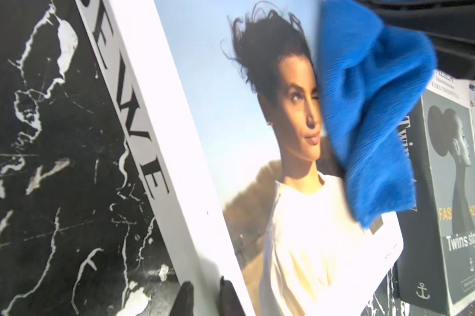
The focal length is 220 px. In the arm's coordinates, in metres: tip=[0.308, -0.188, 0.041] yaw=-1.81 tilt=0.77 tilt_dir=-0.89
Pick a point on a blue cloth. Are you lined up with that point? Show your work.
Blue cloth: at (377, 66)
Spot straight below the gripper: (209, 293)
Gap right in the image ≈ 0.123 m
Gap up in the image ≈ 0.122 m
Image right, in the arm's axes = (cos(yaw), sin(yaw)) = (cos(-1.81), sin(-1.81)) = (-0.237, -0.972)
Image up, in the arm's axes = (-sin(yaw), cos(yaw)) = (0.972, -0.237)
Move = gap right * image right + gap up * image up = 0.123 * (-0.237, -0.972) + 0.122 * (0.972, -0.237) = (0.089, -0.148) m
Goal = tip + move = (0.308, -0.188) + (0.089, -0.148) = (0.397, -0.336) m
Length of the move = sqrt(0.089^2 + (-0.148)^2) = 0.173 m
Lined up (within 0.02 m)? 0.173 >= 0.02, so no
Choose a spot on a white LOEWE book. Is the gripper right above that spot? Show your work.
White LOEWE book: at (204, 43)
Spot straight below the gripper: (209, 293)
Gap right in the image ≈ 0.002 m
Gap up in the image ≈ 0.111 m
Image right, in the arm's axes = (cos(yaw), sin(yaw)) = (cos(-1.81), sin(-1.81)) = (-0.237, -0.972)
Image up, in the arm's axes = (-sin(yaw), cos(yaw)) = (0.972, -0.237)
Move = gap right * image right + gap up * image up = 0.002 * (-0.237, -0.972) + 0.111 * (0.972, -0.237) = (0.107, -0.028) m
Goal = tip + move = (0.308, -0.188) + (0.107, -0.028) = (0.415, -0.216) m
Length of the move = sqrt(0.107^2 + (-0.028)^2) = 0.111 m
Lined up (within 0.02 m)? 0.111 >= 0.02, so no
